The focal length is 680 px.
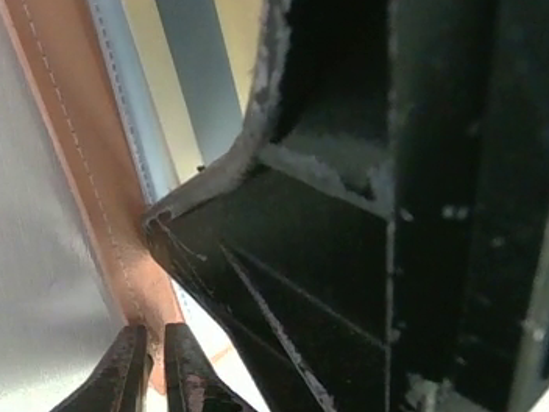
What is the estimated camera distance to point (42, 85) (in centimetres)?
11.6

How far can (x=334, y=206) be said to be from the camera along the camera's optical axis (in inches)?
3.36

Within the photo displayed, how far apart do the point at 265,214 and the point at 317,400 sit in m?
0.032

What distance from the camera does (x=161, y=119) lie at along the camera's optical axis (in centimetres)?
13.1

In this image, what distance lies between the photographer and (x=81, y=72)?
0.119 metres

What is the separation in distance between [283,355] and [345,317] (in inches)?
0.83

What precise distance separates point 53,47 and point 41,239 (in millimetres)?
36

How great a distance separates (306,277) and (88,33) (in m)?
0.060

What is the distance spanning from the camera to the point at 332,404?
0.336 ft

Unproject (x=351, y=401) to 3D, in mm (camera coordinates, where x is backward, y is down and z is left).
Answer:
(-98, 28, -11)

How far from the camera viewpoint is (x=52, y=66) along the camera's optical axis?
115mm

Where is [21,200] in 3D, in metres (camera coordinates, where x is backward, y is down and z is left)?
(-0.120, -0.001, 0.047)

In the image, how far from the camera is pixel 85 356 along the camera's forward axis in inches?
5.44

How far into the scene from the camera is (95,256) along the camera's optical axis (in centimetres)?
13.4

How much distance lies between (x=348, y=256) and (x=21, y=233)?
0.066 m

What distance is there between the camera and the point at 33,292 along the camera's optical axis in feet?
0.414

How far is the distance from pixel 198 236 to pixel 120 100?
0.103 feet

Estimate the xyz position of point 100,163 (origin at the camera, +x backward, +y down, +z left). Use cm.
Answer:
(-12.6, -0.8, 3.3)
